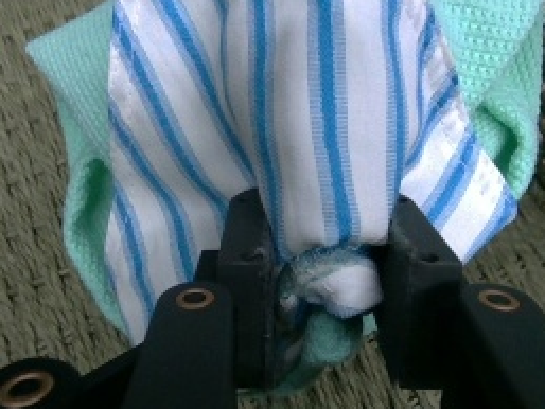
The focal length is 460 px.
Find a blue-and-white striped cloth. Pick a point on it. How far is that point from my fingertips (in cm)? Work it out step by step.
Where the fingertips would meet: at (317, 227), depth ≈ 11.4 cm
Blue-and-white striped cloth: at (285, 85), depth ≈ 8.2 cm
Ahead = object depth - fingertip depth = 8.2 - 11.4 = -3.2 cm
Right of the fingertips ≈ -0.8 cm
Down from the fingertips ≈ -2.7 cm
Distance = √(ahead² + right² + down²) = √((-3.2)² + (-0.8)² + (-2.7)²) = 4.3 cm
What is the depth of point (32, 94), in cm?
21.9
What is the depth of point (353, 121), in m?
0.082
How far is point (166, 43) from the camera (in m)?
0.096
